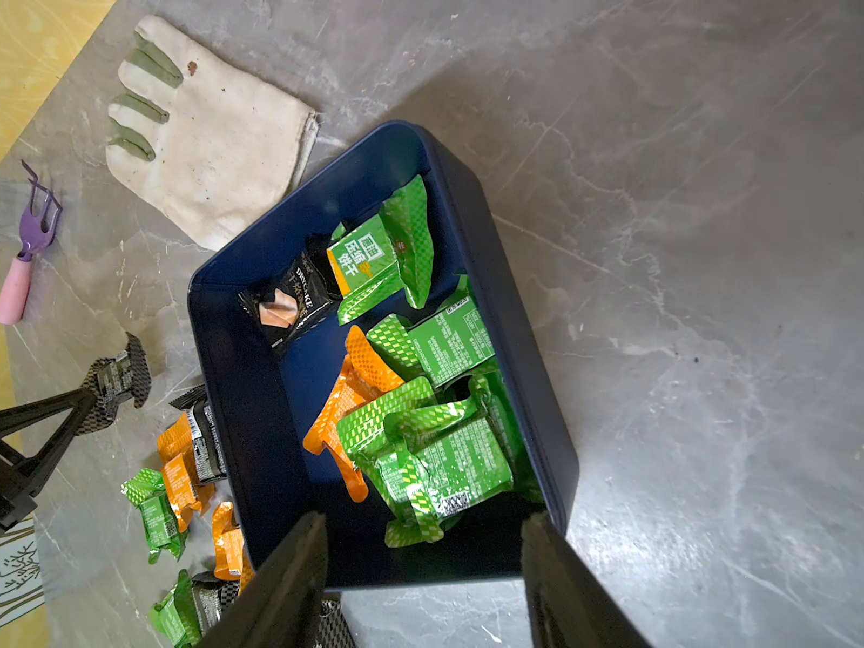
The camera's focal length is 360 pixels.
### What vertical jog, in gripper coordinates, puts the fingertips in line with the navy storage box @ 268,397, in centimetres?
down: 7.5

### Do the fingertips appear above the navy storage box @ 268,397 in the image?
no

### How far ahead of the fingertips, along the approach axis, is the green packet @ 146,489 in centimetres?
18.4

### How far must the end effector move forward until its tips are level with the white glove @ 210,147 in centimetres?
26.8

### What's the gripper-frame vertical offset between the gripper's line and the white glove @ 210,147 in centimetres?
up: 7.6

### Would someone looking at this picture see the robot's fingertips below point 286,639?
no

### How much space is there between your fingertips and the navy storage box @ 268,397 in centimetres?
20.2

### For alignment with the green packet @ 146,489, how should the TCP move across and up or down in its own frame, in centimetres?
left: 26.1 / down: 20.2

